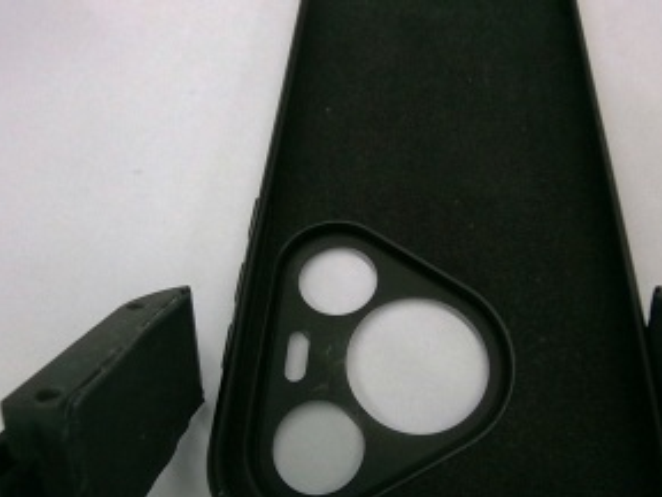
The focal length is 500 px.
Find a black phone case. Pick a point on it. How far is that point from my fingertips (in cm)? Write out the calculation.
Where the fingertips would meet: pixel (412, 305), depth ≈ 11.2 cm
Black phone case: pixel (437, 169), depth ≈ 12.6 cm
Ahead = object depth - fingertip depth = 12.6 - 11.2 = 1.4 cm
Right of the fingertips ≈ 0.7 cm
Down from the fingertips ≈ -3.3 cm
Distance = sqrt(ahead^2 + right^2 + down^2) = sqrt(1.4^2 + 0.7^2 + (-3.3)^2) = 3.7 cm
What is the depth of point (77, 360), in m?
0.066
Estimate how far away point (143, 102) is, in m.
0.144
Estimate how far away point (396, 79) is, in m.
0.141
